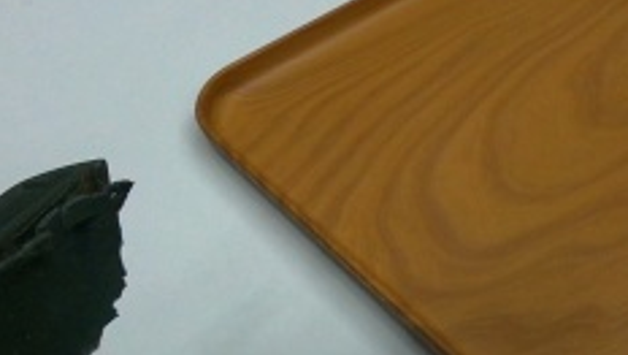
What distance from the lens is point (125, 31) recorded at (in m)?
0.341

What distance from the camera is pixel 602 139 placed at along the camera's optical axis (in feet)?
0.778

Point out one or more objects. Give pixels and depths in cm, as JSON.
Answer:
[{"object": "tray", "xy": [586, 136], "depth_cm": 24.0}]

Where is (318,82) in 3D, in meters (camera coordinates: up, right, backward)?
(0.046, 0.002, -0.284)

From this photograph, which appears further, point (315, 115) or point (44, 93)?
point (44, 93)

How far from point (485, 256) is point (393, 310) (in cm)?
4.1

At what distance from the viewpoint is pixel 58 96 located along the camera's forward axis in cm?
30.5

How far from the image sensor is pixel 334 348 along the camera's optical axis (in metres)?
0.194

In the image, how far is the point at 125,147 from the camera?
0.895 feet

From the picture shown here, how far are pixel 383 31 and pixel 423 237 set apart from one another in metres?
0.136

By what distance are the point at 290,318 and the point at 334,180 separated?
0.062 meters

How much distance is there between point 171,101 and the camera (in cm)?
29.2

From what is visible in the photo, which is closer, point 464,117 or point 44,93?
point 464,117

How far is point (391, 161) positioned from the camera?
243mm

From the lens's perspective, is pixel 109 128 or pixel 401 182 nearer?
pixel 401 182

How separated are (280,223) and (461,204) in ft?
0.232

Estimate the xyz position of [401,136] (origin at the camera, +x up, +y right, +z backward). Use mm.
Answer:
(18, 38, -252)

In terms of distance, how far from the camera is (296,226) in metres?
0.230
